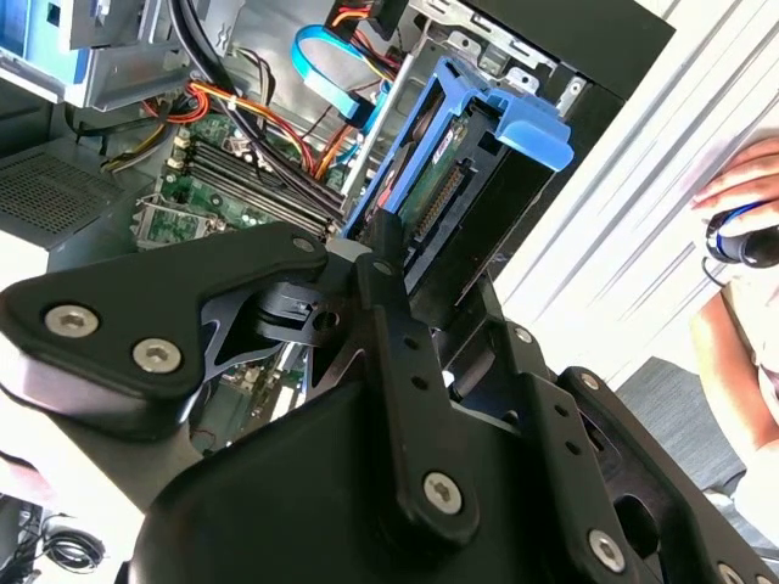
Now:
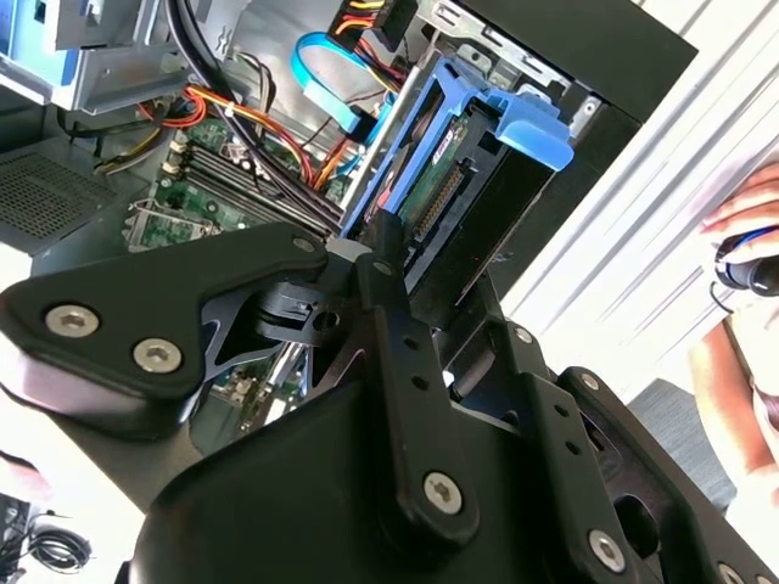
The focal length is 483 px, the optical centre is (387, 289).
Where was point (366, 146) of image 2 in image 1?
[364, 134]
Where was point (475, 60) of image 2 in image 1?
[465, 46]
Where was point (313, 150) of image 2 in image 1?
[312, 141]
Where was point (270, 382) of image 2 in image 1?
[279, 369]
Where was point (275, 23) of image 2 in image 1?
[272, 19]
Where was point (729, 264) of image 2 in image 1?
[720, 238]
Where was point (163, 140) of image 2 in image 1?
[167, 136]
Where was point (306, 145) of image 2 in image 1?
[305, 136]
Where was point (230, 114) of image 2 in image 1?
[233, 108]
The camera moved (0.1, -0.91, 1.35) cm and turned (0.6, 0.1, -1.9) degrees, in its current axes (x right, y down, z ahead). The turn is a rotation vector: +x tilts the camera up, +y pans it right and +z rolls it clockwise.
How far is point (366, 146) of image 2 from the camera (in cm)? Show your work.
In image 1: (364, 134)
Lens distortion: small
With the camera's turn undone = (364, 134) rotated by (-0.6, -0.1, 1.9) degrees = (368, 139)
Disparity in y = 139 − 146 = -7 px, too small to triangulate
Estimated depth ≈ 32.7 cm
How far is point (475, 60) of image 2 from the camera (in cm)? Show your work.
In image 1: (465, 46)
Lens distortion: small
With the camera's turn undone = (465, 46) rotated by (-0.6, -0.1, 1.9) degrees = (472, 55)
Disparity in y = 55 − 60 = -5 px, too small to triangulate
Estimated depth ≈ 22.8 cm
